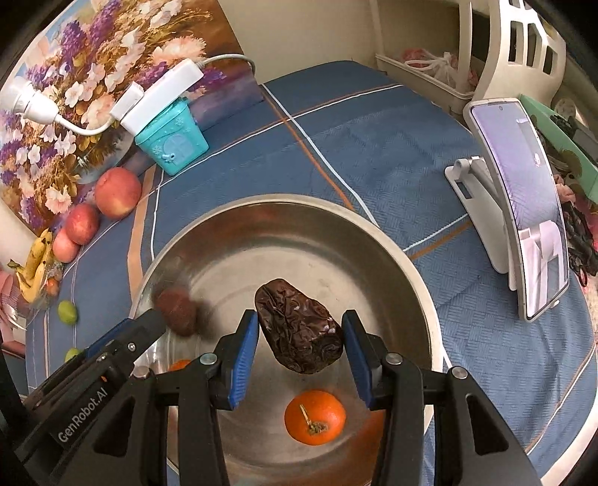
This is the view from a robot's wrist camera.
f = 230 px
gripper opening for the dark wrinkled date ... 3.6 centimetres.
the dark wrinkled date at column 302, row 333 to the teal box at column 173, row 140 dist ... 27.6 centimetres.
